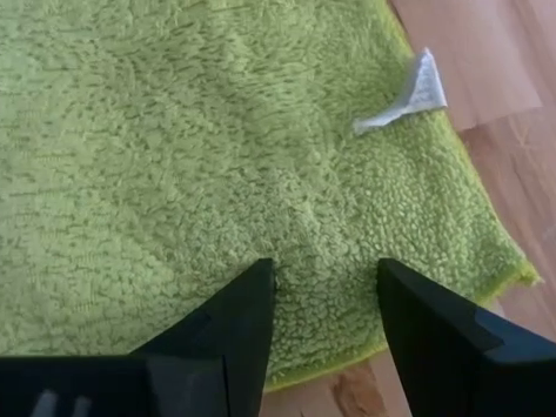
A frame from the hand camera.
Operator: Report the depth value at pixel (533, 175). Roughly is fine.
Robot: 122 millimetres
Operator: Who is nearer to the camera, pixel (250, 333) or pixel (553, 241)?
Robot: pixel (250, 333)
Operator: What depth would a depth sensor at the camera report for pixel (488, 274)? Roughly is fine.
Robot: 112 millimetres
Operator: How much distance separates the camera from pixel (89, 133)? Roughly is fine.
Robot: 113 millimetres
